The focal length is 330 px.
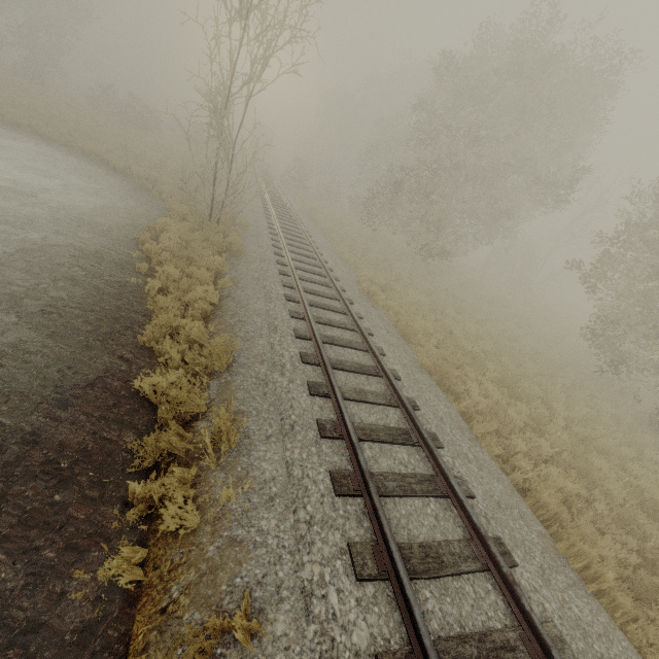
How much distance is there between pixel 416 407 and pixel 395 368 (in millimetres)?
1488

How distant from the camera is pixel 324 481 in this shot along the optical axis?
15.0ft

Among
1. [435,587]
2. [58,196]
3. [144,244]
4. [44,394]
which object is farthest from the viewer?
[58,196]

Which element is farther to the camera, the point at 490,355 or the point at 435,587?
the point at 490,355

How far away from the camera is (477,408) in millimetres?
8508

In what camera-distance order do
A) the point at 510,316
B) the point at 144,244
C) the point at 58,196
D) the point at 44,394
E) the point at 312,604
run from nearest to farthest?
1. the point at 312,604
2. the point at 44,394
3. the point at 144,244
4. the point at 58,196
5. the point at 510,316

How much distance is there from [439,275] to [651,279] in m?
11.1

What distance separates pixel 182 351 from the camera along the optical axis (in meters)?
6.66

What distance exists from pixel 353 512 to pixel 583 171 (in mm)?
21917

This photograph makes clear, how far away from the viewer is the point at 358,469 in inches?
192

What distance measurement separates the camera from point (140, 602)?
336 cm

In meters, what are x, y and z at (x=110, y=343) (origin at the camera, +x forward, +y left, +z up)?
(6.41, 4.26, -0.27)

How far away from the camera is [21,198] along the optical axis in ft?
34.9

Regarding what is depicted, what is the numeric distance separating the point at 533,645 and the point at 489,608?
49 centimetres

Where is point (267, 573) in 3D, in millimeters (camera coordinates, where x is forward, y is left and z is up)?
(3496, 661, -2584)

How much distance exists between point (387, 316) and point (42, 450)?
1023 cm

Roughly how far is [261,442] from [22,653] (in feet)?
9.44

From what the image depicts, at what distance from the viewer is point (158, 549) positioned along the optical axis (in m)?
3.76

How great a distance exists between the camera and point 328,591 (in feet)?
11.4

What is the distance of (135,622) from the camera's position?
3.22m

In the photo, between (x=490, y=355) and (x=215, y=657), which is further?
(x=490, y=355)

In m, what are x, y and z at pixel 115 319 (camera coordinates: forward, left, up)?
(7.08, 4.59, 0.21)
